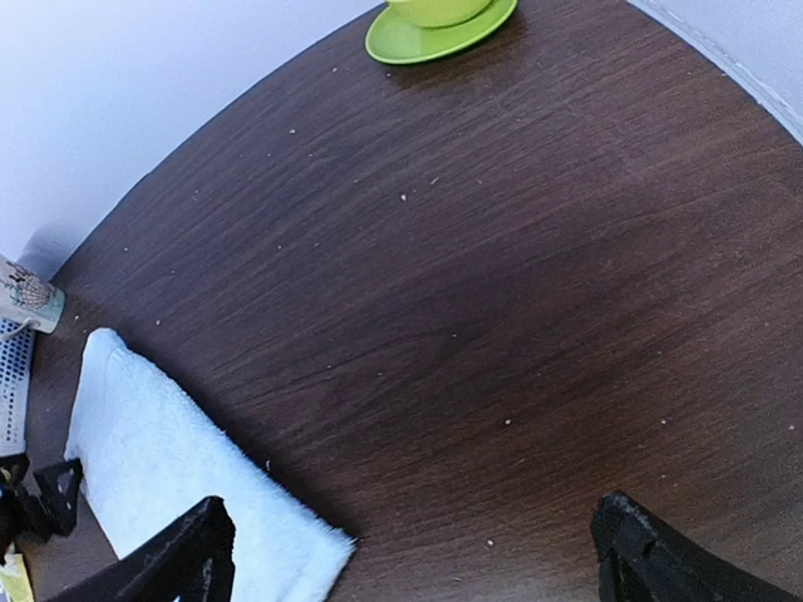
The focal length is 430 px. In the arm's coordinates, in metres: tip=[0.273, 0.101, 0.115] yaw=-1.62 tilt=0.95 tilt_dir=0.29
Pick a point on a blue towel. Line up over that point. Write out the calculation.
Blue towel: at (176, 497)
Spot straight below the gripper: (512, 505)
Error right in the image ≈ -0.236 m
Error up in the image ≈ -0.006 m
Image right, in the arm's axes = (cos(yaw), sin(yaw)) = (cos(-1.62), sin(-1.62)) = (-0.049, -0.999)
Image up, in the arm's axes = (-sin(yaw), cos(yaw)) = (0.999, -0.049)
Move = error right × image right + error up × image up = -0.236 × (-0.049, -0.999) + (-0.006) × (0.999, -0.049) = (0.006, 0.236) m
New position = tip + move = (0.273, 0.101) + (0.006, 0.236) = (0.279, 0.337) m
Length of the move = √(0.006² + 0.236²) = 0.236 m
Lined up before the move (within 0.02 m)? 0.236 ≥ 0.02, so no
